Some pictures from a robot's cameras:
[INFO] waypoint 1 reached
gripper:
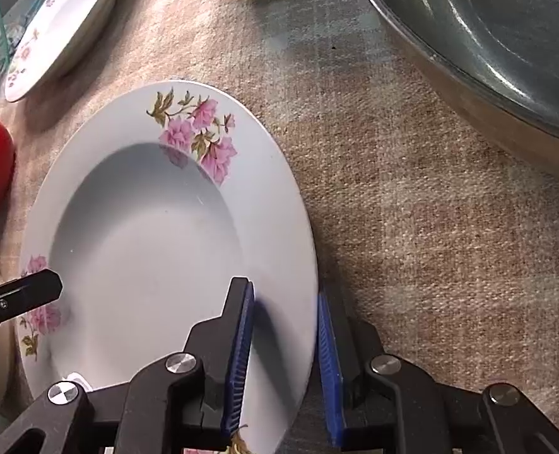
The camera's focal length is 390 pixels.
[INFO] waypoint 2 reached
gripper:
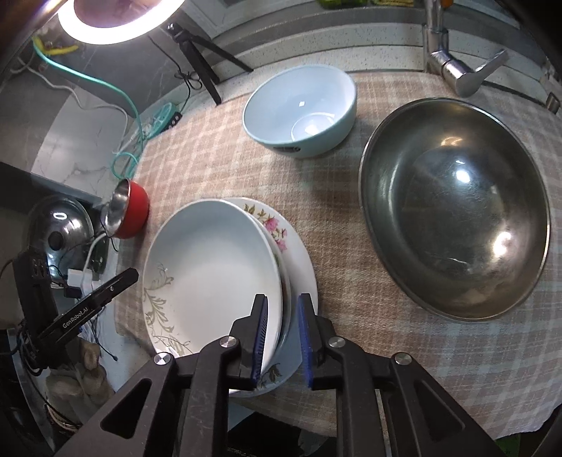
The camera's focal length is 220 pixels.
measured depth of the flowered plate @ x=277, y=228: 18.8 cm
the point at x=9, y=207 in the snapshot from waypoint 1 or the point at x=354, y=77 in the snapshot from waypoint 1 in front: the point at x=354, y=77 in the snapshot from waypoint 1
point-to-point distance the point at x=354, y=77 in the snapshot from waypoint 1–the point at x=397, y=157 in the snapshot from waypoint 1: 4.1 cm
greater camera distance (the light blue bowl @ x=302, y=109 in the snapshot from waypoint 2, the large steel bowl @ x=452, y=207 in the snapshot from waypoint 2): the light blue bowl
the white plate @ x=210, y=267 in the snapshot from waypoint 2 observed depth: 21.4 cm
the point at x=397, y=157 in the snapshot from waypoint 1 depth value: 14.0 cm
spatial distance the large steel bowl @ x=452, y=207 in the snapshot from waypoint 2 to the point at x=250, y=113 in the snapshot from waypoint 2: 19.9 cm
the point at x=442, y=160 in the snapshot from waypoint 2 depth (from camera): 11.4 cm
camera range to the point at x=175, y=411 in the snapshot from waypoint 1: 7.0 cm
